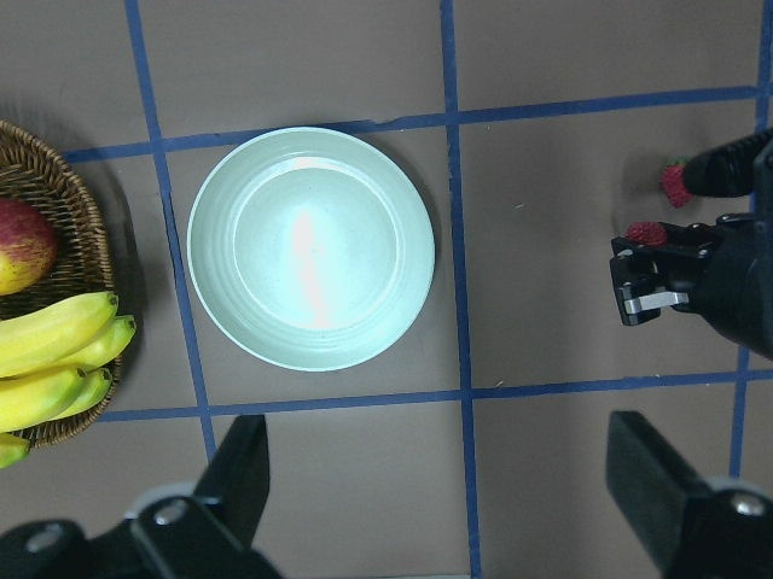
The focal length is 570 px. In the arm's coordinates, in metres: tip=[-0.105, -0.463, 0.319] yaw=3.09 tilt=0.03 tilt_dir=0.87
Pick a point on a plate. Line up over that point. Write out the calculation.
Plate: at (312, 244)
Going straight down, the gripper lands at: (425, 251)
Error right in the image ≈ -0.093 m
Error up in the image ≈ 0.005 m
Image right, in the arm's axes = (cos(yaw), sin(yaw)) = (cos(3.09), sin(3.09)) = (-0.999, 0.052)
Image up, in the arm's axes = (-sin(yaw), cos(yaw)) = (-0.052, -0.999)
Move = error right × image right + error up × image up = -0.093 × (-0.999, 0.052) + 0.005 × (-0.052, -0.999) = (0.093, -0.010) m
Goal = tip + move = (-0.105, -0.463) + (0.093, -0.010) = (-0.012, -0.473) m
Length of the move = √(0.093² + (-0.010)²) = 0.094 m
Lined up before moving (within 0.02 m)? 0.094 ≥ 0.02, so no
